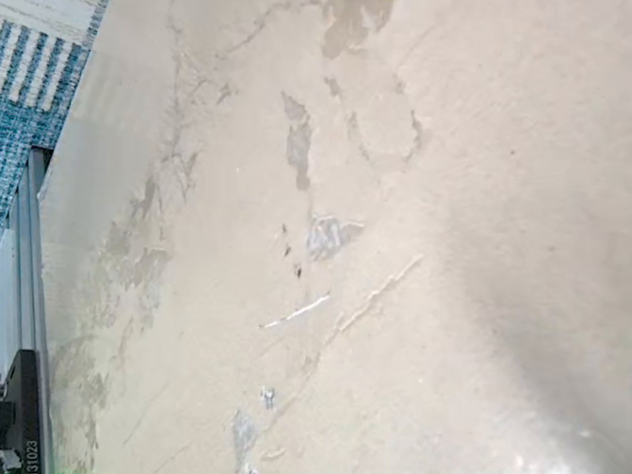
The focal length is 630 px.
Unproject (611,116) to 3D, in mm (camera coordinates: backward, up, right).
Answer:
(-119, 22, 59)

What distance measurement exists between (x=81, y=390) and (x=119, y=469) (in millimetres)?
77

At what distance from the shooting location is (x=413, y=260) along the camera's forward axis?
0.161m

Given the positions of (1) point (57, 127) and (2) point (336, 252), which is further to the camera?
(1) point (57, 127)

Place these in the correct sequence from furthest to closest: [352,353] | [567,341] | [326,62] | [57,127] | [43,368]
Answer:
[57,127] → [43,368] → [326,62] → [352,353] → [567,341]

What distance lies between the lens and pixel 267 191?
0.230 m

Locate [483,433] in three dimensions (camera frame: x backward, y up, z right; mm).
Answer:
(-135, -39, 36)

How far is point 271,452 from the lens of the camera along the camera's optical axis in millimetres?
201

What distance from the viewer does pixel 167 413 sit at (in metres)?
0.269

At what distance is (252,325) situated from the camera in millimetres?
223

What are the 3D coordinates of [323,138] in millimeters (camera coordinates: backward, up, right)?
(-205, 30, 3)

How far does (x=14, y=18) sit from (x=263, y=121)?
0.403m

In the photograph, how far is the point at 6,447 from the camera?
43.5 centimetres

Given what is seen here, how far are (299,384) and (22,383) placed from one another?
0.313 meters

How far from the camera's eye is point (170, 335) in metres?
0.280

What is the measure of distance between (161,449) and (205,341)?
49 millimetres

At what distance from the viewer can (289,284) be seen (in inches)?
8.20

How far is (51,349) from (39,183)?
21.1cm

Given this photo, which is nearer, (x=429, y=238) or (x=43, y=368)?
(x=429, y=238)

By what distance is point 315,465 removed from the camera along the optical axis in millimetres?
182

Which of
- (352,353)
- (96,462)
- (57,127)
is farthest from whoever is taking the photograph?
(57,127)

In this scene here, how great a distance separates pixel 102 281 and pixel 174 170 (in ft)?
0.314

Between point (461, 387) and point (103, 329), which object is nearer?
point (461, 387)
